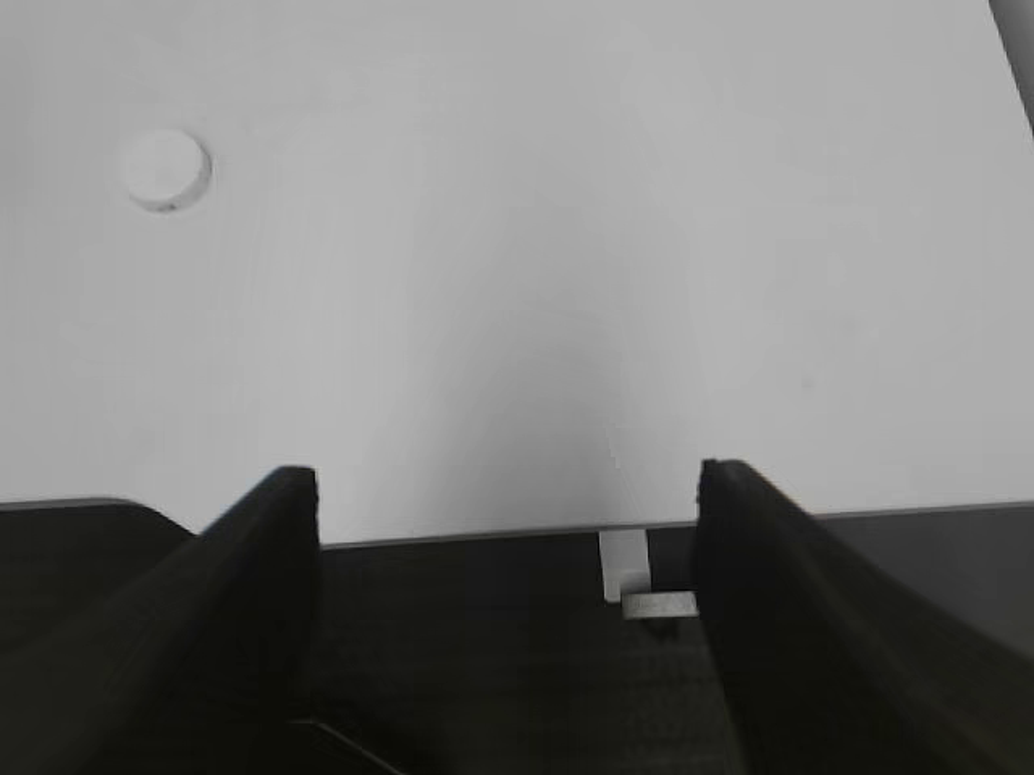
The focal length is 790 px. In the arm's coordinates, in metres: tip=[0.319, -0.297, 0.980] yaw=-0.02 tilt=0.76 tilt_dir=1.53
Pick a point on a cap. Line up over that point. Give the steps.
Cap: at (167, 170)
Where the gripper would land: (486, 619)
Gap right in the picture ≈ -0.147 m
Gap up in the picture ≈ 0.182 m
Picture right, in the arm's axes = (cos(yaw), sin(yaw)) = (cos(-0.02), sin(-0.02)) = (1.000, -0.020)
Picture up, in the arm's axes = (-sin(yaw), cos(yaw)) = (0.020, 1.000)
Move = gap right * picture right + gap up * picture up = -0.147 * (1.000, -0.020) + 0.182 * (0.020, 1.000) = (-0.143, 0.185) m
Target = tip + move = (0.319, -0.297) + (-0.143, 0.185) = (0.176, -0.112) m
Distance to move = sqrt((-0.143)^2 + 0.185^2) = 0.234 m
Already lined up (within 0.02 m)? 0.234 >= 0.02, so no
